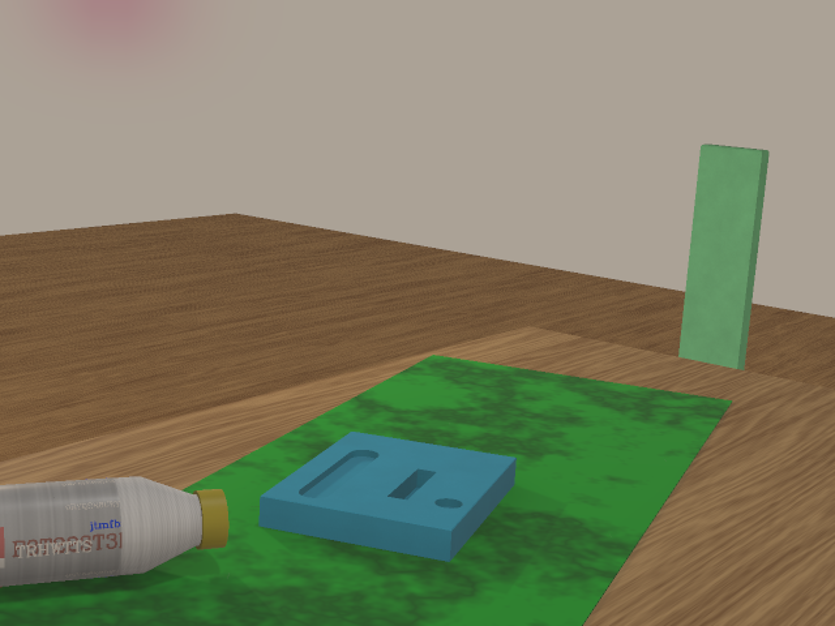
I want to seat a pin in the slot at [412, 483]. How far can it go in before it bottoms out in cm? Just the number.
1.2

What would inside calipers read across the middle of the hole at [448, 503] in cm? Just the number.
1.6

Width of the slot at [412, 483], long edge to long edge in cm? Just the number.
1.2

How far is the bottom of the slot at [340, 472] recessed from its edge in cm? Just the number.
0.4

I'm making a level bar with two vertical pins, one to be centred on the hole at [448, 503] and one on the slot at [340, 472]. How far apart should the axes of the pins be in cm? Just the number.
7.6

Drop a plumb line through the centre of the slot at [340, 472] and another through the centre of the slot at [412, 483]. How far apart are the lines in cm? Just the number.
4.4

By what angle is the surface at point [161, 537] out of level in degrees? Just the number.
89

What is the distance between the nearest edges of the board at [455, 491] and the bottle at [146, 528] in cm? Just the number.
4.4

